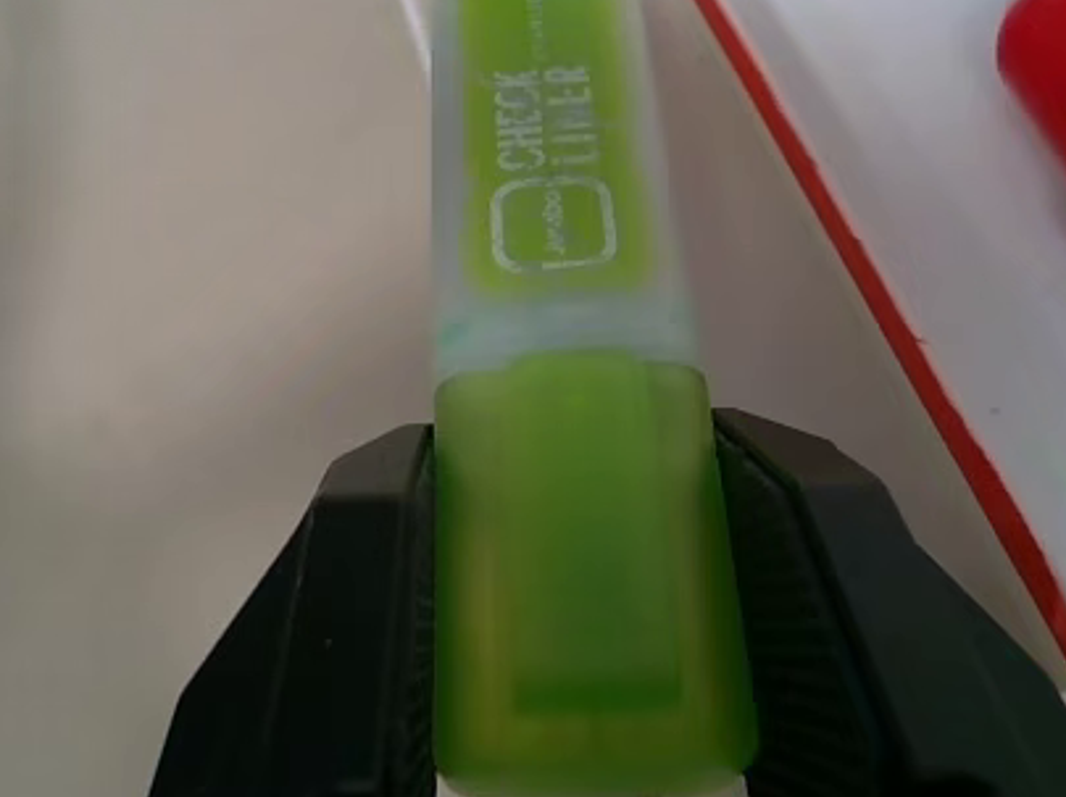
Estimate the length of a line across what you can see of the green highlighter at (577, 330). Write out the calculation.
True size ~ 2.3 cm
Endpoints: (437, 332), (693, 330)
Size in the image = sqrt((693 - 437)**2 + (332 - 330)**2) = 256 px
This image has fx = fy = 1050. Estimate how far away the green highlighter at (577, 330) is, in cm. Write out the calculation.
Depth = focal length * true size / size in the image = 1050 * 2.3 / 256 = 9.4 cm
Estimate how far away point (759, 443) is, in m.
0.085
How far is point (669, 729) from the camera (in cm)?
7.5
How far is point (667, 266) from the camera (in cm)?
9.6
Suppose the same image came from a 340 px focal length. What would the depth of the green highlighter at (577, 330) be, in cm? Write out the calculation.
Depth = focal length * true size / size in the image = 340 * 2.3 / 256 = 3.1 cm
